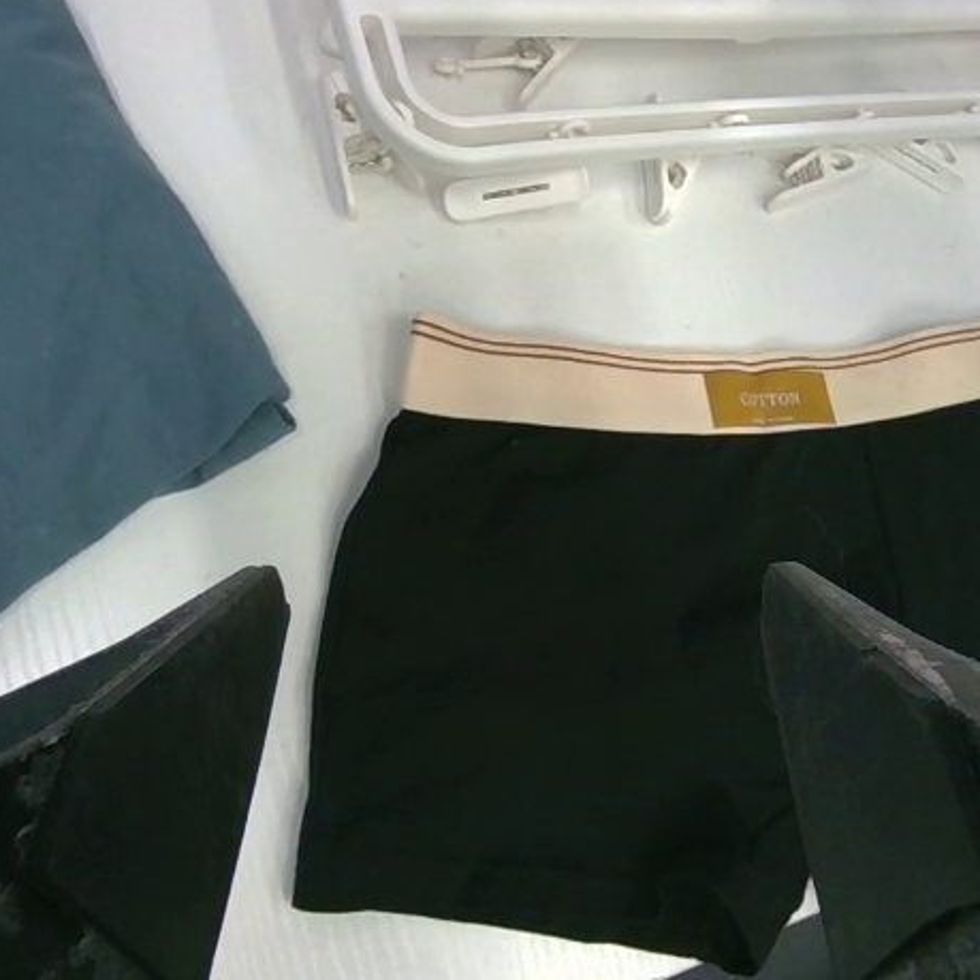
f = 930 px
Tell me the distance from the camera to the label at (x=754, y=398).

0.370 metres

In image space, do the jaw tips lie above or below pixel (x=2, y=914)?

Above

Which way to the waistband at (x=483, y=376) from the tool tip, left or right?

Left

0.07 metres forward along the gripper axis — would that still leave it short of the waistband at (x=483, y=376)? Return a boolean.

True

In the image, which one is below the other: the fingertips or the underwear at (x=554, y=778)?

The underwear at (x=554, y=778)

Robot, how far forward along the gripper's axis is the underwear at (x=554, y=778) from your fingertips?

0.039 metres

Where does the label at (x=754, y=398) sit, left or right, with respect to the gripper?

Right

